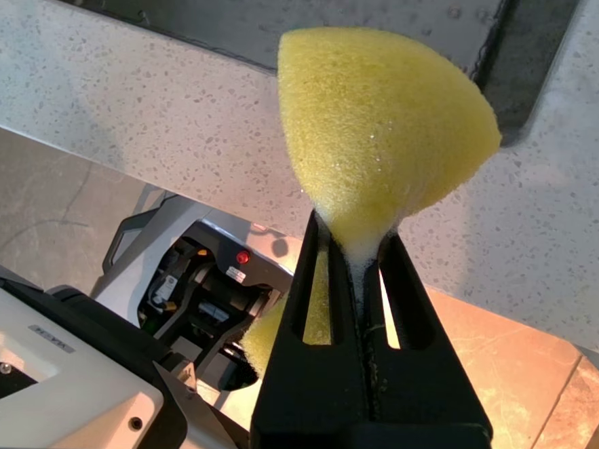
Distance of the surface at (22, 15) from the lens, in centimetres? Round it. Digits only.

32

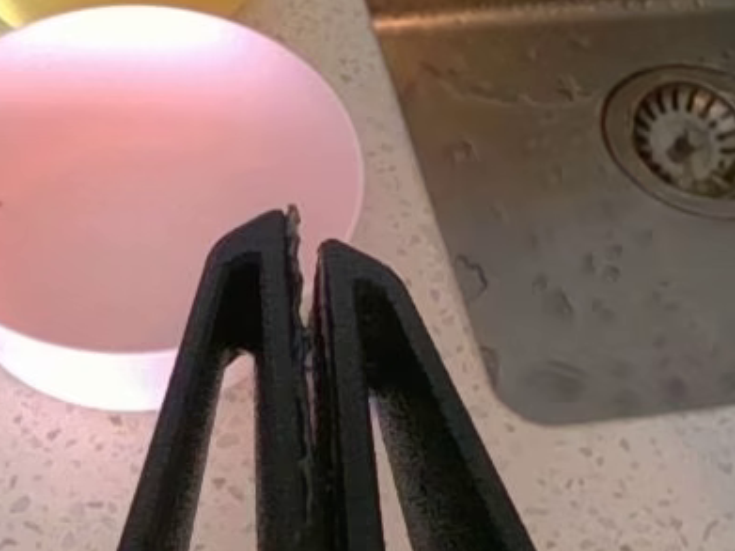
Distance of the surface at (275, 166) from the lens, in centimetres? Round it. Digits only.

35

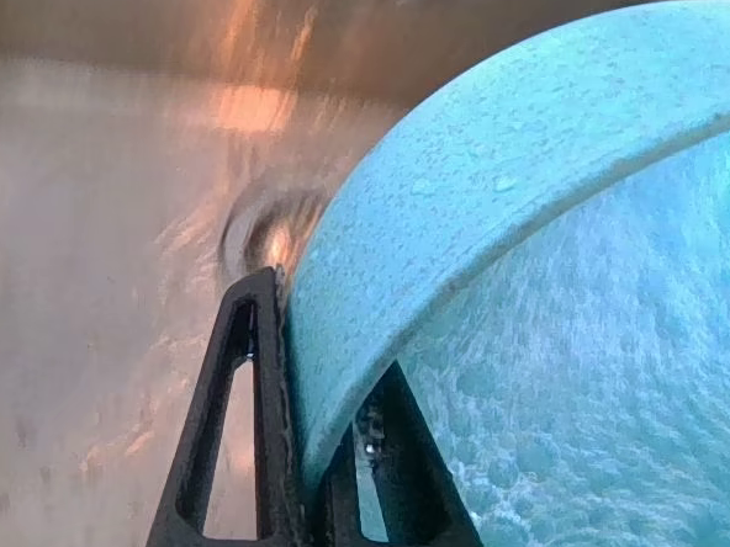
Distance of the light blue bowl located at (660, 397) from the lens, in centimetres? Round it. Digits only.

16

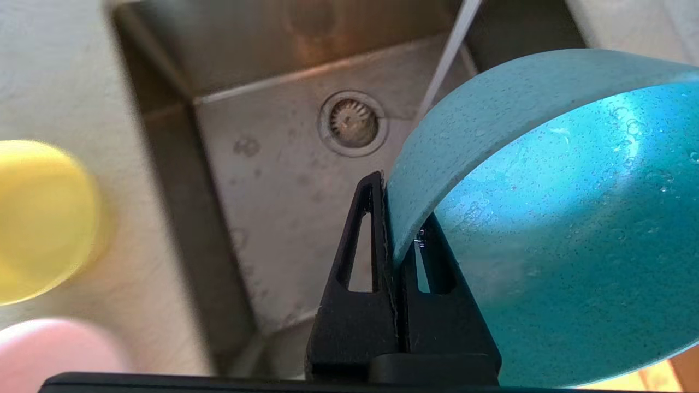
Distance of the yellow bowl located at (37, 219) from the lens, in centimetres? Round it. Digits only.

30

